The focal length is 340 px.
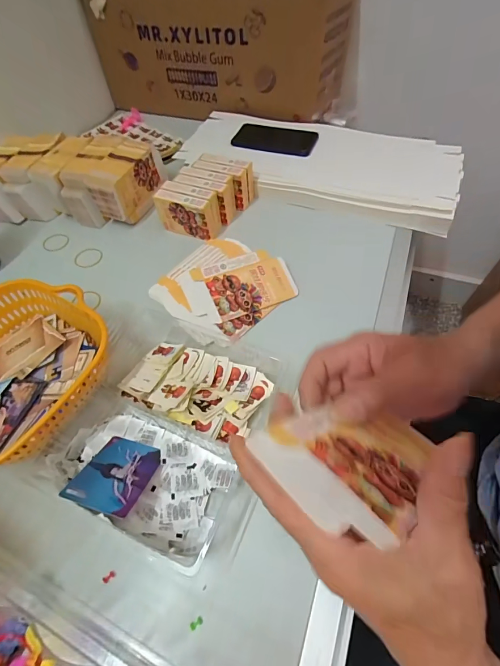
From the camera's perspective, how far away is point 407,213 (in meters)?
0.539

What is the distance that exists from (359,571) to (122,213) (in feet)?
1.871

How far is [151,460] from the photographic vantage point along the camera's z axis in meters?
0.345

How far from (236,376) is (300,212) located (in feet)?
1.142

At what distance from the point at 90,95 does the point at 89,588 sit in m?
1.044

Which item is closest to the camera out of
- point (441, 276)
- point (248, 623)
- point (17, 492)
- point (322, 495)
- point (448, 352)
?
point (322, 495)

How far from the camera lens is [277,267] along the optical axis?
0.488 m

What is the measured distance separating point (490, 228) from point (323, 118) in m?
0.679

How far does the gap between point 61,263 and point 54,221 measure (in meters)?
0.098

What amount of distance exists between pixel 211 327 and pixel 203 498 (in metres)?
0.201

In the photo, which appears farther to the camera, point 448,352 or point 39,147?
point 39,147

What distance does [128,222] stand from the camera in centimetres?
60.0

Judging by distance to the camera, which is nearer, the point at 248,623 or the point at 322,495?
the point at 322,495

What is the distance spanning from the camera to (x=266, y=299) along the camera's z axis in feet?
1.537

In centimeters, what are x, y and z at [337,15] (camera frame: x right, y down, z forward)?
(18.1, -66.1, 70.7)

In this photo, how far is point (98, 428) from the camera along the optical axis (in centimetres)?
37.8

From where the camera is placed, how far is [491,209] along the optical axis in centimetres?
106.1

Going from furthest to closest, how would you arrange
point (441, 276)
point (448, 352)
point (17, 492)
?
1. point (441, 276)
2. point (17, 492)
3. point (448, 352)

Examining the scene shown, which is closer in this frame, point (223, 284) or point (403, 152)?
point (223, 284)

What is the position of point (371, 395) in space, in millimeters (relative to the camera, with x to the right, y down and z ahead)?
(82, 42, 231)

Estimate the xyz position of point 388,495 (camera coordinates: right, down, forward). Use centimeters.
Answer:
(7.4, 8.7, 18.3)

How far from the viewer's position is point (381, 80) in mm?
981

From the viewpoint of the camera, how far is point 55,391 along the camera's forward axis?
364 millimetres
